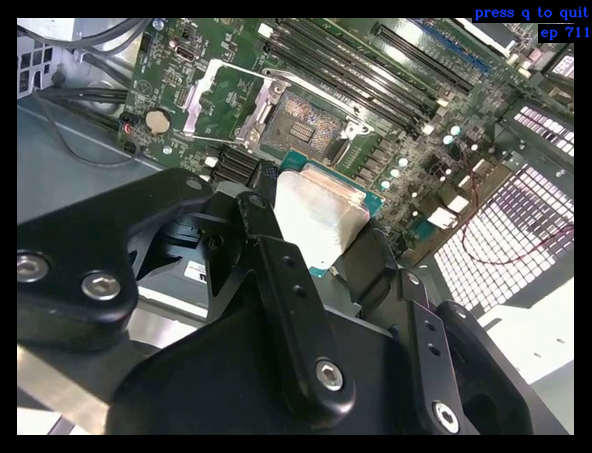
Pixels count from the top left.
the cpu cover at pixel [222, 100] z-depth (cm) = 29
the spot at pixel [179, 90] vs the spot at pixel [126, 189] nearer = spot at pixel [126, 189]
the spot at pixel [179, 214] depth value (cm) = 9
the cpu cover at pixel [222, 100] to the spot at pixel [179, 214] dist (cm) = 22
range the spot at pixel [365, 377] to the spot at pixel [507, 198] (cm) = 26
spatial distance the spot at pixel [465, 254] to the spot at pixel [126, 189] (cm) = 28
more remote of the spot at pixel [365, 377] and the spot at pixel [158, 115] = spot at pixel [158, 115]
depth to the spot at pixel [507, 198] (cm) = 28
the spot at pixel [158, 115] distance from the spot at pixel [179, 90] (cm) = 3
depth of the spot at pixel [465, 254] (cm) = 29
